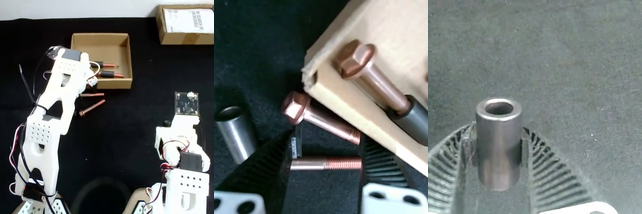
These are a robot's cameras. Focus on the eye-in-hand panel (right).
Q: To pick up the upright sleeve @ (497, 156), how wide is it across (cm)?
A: I'd put it at 1.9 centimeters.
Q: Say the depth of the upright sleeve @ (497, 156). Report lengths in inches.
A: 4.6 inches.
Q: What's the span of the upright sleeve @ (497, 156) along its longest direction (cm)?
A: Looks like 4.2 centimeters.
